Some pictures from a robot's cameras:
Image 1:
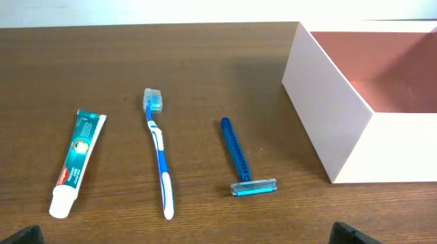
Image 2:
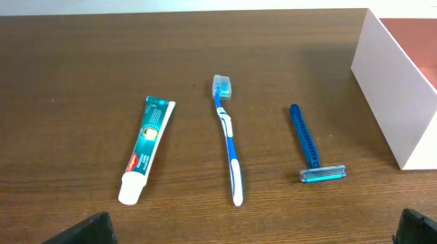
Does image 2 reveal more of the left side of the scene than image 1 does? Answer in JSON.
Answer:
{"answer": "yes"}
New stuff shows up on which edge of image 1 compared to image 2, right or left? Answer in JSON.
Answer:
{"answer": "right"}
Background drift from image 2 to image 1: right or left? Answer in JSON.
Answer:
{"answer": "left"}
